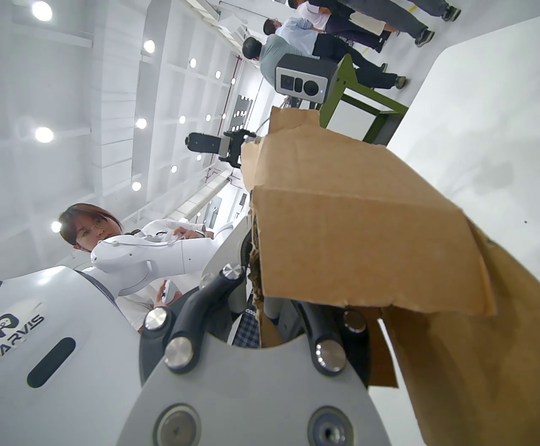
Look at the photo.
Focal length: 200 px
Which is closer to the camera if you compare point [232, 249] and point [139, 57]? point [232, 249]
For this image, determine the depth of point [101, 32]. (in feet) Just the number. 9.6
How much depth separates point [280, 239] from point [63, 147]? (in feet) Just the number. 10.1
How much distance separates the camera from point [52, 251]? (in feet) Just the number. 11.0
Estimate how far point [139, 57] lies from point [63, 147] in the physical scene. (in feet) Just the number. 7.1
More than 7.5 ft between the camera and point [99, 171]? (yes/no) Yes
